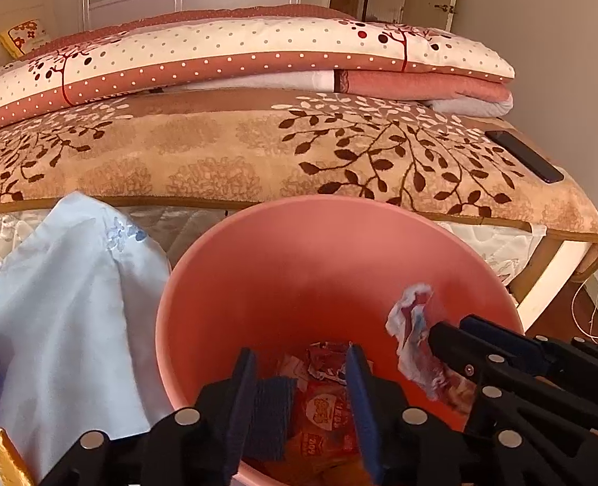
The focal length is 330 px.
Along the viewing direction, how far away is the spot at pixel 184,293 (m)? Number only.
0.185
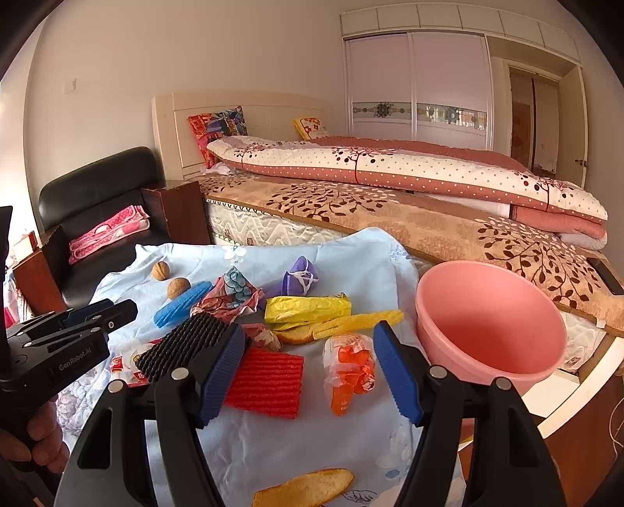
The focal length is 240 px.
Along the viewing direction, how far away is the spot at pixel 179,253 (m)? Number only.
0.414
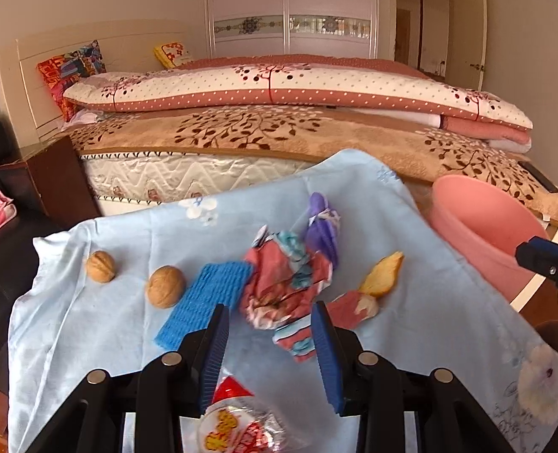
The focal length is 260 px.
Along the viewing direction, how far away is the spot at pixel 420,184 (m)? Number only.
0.480
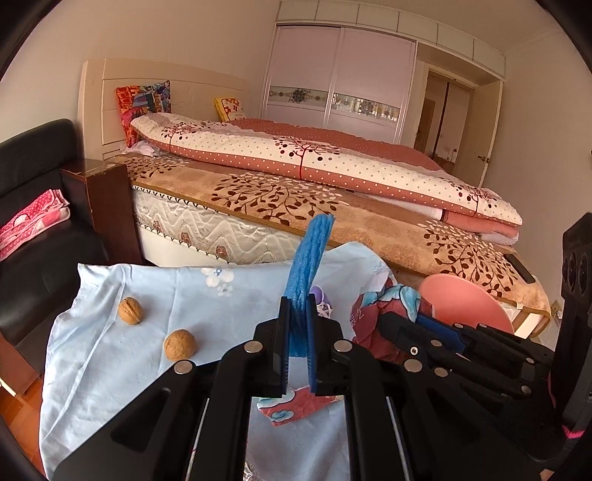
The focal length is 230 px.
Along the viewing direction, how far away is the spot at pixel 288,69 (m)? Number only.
2.232
